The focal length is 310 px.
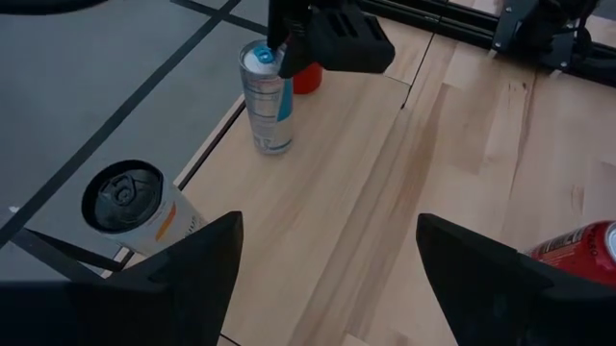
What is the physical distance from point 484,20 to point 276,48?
0.48m

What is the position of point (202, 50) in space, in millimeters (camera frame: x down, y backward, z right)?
(-706, -1736, -602)

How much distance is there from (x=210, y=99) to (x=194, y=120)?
0.14 metres

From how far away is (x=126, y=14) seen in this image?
189.3 cm

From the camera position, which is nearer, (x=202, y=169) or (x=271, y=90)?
(x=271, y=90)

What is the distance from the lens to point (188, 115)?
1.51 meters

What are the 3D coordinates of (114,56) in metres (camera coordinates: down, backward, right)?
(-0.669, -1.717, -1.091)

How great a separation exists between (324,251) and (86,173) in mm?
1438

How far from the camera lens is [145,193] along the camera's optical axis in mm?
209

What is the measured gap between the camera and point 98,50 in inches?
68.37

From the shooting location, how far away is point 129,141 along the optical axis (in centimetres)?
144.7

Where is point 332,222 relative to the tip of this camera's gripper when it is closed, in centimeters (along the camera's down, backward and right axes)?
(3.5, -25.4, 1.6)

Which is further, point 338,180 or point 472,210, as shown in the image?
point 472,210

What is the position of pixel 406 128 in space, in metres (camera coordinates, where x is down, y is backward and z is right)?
(-0.074, -0.481, 0.149)

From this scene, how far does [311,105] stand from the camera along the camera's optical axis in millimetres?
442

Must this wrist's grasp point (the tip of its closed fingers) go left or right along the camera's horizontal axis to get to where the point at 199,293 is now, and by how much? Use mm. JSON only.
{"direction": "left", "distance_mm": 34}

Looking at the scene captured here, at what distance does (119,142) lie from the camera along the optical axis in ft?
4.74

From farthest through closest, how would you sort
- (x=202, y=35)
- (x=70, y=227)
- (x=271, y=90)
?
1. (x=202, y=35)
2. (x=70, y=227)
3. (x=271, y=90)

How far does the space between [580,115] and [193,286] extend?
25.17 inches

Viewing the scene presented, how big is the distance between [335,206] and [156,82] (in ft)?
5.23

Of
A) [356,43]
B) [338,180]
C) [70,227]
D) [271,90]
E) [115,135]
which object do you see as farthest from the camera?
[115,135]

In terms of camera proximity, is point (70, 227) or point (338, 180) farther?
point (70, 227)

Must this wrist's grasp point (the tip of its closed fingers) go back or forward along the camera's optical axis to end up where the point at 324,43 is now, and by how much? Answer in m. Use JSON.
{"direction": "forward", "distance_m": 0.076}

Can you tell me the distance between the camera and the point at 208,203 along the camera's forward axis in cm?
37.2

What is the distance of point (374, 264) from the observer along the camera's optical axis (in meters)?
0.38

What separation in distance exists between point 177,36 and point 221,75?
1.454 feet

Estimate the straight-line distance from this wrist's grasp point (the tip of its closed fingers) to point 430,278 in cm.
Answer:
3.3
